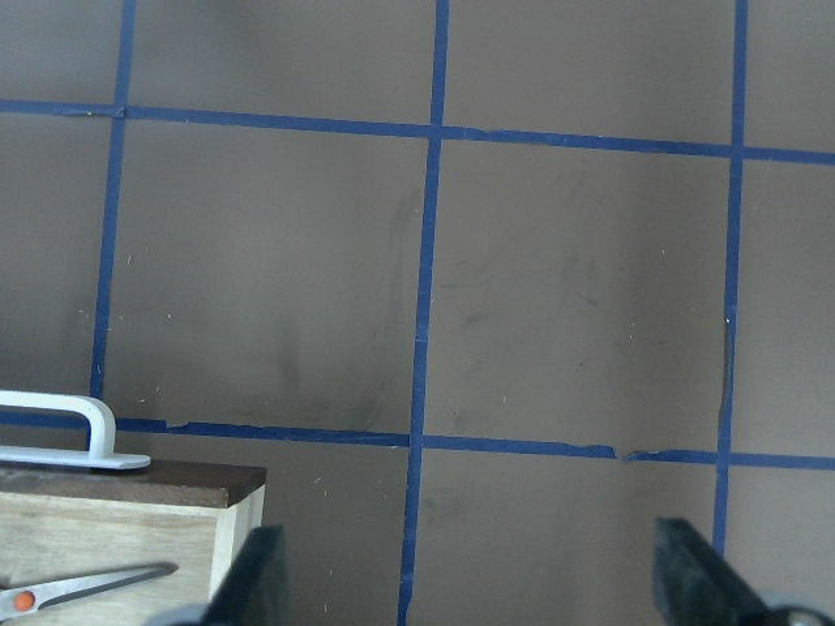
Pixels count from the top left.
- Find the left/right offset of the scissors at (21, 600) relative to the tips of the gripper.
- 232 mm left
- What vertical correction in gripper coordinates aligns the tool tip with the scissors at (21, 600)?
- 116 mm down
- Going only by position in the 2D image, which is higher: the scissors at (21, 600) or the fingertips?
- the fingertips
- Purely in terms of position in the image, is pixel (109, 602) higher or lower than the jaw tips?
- lower
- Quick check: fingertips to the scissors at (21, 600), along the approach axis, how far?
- 155 mm
